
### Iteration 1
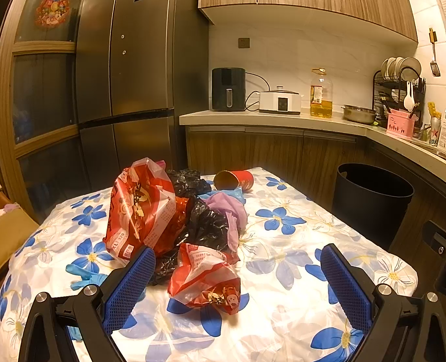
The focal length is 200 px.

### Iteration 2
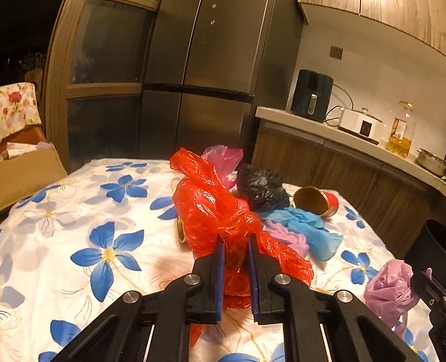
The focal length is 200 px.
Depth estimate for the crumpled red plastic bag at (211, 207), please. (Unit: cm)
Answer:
12.9
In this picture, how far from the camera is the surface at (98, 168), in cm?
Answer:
41.5
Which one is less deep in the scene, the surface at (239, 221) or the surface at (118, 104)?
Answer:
surface at (239, 221)
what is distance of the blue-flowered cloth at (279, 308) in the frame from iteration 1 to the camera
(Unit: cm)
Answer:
21.0
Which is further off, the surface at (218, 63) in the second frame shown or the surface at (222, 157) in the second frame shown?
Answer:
surface at (218, 63) in the second frame shown
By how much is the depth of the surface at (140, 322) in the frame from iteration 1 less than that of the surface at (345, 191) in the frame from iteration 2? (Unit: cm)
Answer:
62.9
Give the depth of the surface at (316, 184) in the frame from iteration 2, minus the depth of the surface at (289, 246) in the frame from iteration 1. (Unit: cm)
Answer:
56.3
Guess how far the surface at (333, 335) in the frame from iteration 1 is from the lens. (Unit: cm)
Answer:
16.1
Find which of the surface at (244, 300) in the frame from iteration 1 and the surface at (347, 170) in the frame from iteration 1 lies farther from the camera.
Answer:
surface at (347, 170) in the frame from iteration 1
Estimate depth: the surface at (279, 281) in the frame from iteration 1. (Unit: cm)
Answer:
25.0
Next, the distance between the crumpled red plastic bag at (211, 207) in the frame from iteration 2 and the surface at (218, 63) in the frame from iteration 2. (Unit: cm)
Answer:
86.6
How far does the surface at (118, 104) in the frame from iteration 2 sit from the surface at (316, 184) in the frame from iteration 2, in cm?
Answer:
120.7
